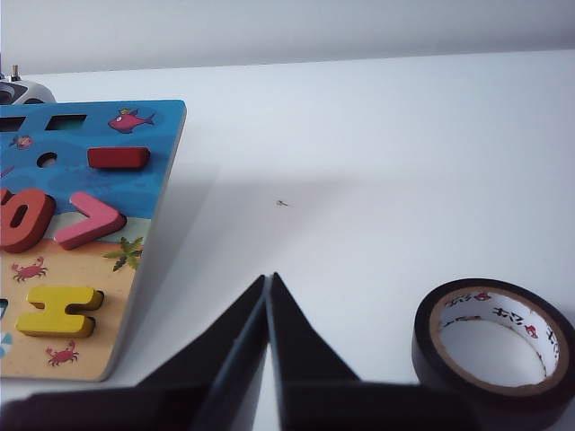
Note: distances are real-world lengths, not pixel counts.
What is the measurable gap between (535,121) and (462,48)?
0.754 ft

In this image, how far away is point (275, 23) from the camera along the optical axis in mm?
542

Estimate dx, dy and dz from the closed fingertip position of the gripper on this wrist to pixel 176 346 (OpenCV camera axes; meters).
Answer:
(-0.049, 0.028, 0.108)

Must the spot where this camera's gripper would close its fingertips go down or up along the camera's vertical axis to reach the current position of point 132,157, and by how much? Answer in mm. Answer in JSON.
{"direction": "up", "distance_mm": 71}

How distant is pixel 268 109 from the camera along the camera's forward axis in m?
0.43

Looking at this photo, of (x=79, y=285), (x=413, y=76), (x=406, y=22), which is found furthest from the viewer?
(x=406, y=22)

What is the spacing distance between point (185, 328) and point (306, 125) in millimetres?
241

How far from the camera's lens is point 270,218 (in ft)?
0.92

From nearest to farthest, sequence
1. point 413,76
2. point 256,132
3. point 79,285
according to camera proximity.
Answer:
point 79,285
point 256,132
point 413,76

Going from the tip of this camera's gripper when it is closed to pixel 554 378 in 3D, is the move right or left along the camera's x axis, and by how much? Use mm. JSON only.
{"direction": "right", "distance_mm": 109}

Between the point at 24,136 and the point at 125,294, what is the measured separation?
5.69 inches

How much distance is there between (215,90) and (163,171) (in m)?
0.27

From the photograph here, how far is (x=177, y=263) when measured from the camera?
9.88 inches

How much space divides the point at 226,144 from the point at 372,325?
0.23 meters

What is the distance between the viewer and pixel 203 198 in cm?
30.6

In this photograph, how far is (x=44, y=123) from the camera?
0.28 m

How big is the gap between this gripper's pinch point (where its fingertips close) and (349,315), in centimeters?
12.4

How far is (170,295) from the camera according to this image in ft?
0.76

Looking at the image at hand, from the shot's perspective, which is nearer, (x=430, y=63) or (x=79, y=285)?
(x=79, y=285)

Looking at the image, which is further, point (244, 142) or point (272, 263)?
point (244, 142)

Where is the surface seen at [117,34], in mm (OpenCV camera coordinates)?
(-243, -248, 568)

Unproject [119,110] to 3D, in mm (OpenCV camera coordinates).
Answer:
(-119, -71, 281)

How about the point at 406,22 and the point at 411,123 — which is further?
the point at 406,22

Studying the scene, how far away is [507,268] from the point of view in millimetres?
230

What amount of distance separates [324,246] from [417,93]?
0.25 m

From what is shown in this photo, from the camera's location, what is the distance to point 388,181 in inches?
11.99

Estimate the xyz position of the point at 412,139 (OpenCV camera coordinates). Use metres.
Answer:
(0.103, -0.064, 0.352)
